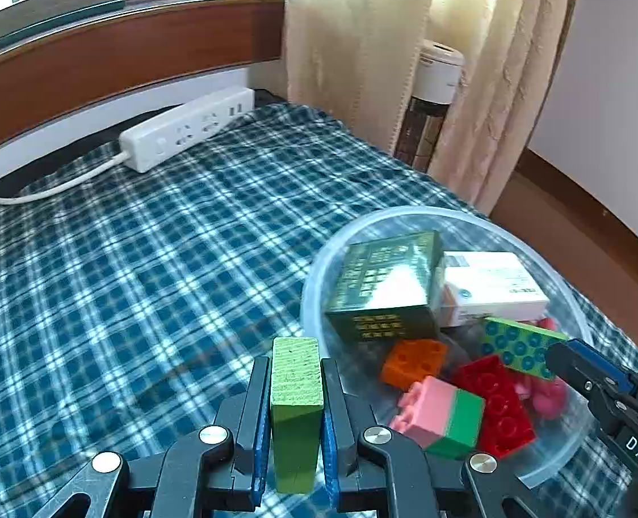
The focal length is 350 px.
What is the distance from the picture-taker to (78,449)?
0.142 meters

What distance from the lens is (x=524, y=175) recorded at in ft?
7.139

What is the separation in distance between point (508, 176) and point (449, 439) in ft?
4.543

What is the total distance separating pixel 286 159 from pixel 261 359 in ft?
0.962

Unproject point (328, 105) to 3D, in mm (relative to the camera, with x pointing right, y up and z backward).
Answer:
(20, 258, -546)

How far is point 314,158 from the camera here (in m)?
0.376

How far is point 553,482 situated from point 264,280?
0.256 meters

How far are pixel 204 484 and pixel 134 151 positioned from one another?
0.337 metres

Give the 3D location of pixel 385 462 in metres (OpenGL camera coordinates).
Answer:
(0.016, -0.045, -0.068)

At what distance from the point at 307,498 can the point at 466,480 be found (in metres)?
0.124

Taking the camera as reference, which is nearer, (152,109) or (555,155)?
(152,109)

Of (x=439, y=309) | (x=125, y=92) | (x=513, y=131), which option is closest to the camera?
(x=439, y=309)

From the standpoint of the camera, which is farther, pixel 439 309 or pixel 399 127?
pixel 399 127

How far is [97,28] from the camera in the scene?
0.283m

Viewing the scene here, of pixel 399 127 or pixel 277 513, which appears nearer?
pixel 277 513

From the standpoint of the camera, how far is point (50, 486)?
12.2 centimetres

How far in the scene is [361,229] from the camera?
254mm

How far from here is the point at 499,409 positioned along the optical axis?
176 millimetres

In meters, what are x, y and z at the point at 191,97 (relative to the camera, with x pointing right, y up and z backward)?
(-0.182, 0.241, -0.451)

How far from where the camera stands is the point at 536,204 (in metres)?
1.880

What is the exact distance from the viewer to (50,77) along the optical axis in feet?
0.918

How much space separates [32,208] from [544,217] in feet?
7.441

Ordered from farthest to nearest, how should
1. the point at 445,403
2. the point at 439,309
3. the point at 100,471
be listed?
1. the point at 439,309
2. the point at 445,403
3. the point at 100,471
